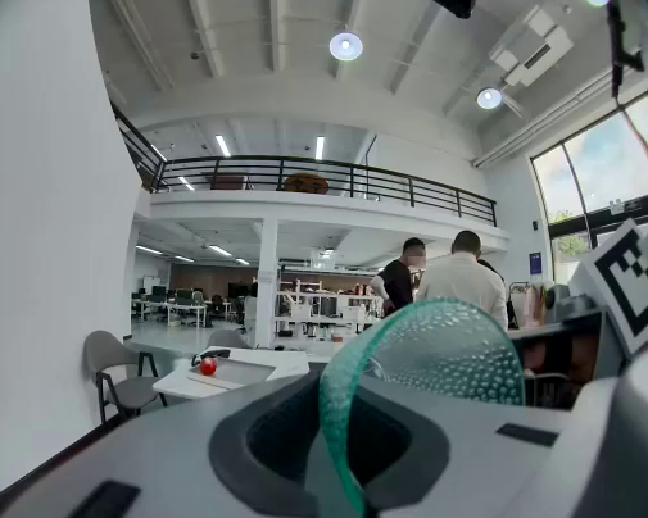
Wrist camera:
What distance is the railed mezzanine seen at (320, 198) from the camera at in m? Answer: The range from the camera to the railed mezzanine seen at (320, 198) is 3.20 m.
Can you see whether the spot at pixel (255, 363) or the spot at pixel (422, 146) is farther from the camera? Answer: As for the spot at pixel (255, 363) and the spot at pixel (422, 146), the farther away is the spot at pixel (422, 146).
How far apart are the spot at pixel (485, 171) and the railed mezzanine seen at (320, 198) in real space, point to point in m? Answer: The spot at pixel (485, 171) and the railed mezzanine seen at (320, 198) are 5.11 m apart.
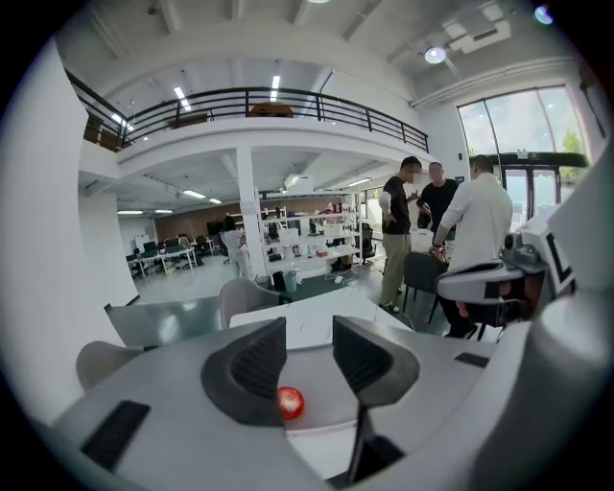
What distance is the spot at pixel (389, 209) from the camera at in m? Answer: The range from the camera to the spot at pixel (389, 209) is 1.26 m.
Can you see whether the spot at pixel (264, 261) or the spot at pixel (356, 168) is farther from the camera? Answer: As for the spot at pixel (264, 261) and the spot at pixel (356, 168), the farther away is the spot at pixel (356, 168).
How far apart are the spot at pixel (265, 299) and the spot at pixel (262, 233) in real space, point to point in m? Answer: The spot at pixel (265, 299) and the spot at pixel (262, 233) are 1.45 m apart.
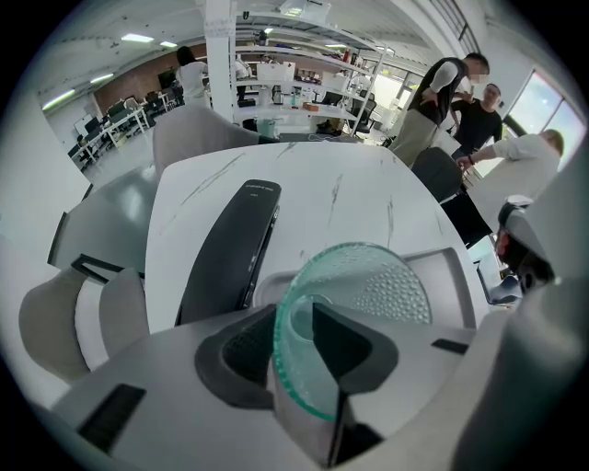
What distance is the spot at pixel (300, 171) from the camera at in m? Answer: The range from the camera to the spot at pixel (300, 171) is 0.26 m.
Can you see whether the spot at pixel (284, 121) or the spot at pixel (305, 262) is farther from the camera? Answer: As for the spot at pixel (284, 121) and the spot at pixel (305, 262), the farther away is the spot at pixel (284, 121).
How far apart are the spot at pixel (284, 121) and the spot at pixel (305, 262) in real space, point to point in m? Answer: The spot at pixel (284, 121) and the spot at pixel (305, 262) are 2.90 m apart.
